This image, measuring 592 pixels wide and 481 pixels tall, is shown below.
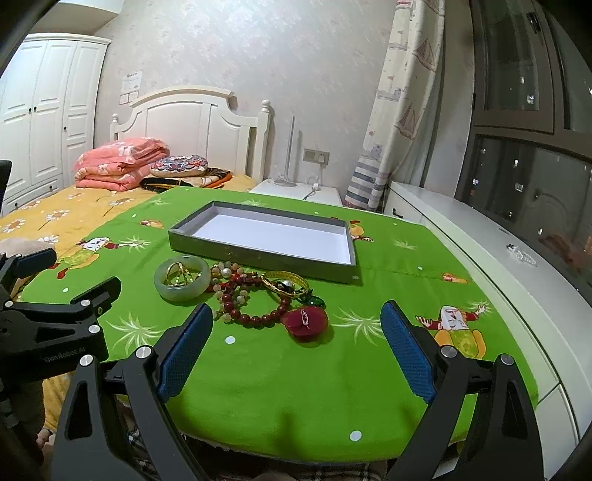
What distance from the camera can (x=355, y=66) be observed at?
3.808 feet

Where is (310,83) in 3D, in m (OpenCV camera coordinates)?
(0.084, -1.082, 1.255)

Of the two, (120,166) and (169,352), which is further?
(120,166)

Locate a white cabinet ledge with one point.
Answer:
[500, 259]

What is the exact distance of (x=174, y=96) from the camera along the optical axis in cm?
128.7

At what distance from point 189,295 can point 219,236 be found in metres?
0.169

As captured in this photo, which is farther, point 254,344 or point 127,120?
point 127,120

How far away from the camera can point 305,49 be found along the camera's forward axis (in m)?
1.138

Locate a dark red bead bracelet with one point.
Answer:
(255, 307)

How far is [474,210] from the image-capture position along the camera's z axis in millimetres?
782

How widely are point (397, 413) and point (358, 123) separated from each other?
5.182 ft

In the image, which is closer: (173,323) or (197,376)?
(197,376)

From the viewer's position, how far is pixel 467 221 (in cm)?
55.1

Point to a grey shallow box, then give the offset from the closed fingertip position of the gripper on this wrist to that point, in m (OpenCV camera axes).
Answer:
(259,255), offset (-0.055, -0.021, 0.190)

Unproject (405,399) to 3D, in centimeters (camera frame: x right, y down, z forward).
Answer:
(10.3, 14.8, 16.3)

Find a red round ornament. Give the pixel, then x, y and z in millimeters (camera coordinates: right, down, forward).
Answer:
[305, 320], at (8, 77, 223)

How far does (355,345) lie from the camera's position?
225mm

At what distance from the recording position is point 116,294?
0.131m

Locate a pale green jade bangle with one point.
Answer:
(181, 283)

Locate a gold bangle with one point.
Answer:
(285, 285)

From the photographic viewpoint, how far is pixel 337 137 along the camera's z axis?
141.4 centimetres

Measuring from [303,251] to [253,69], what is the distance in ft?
5.020

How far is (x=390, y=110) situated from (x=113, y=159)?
1.726 meters
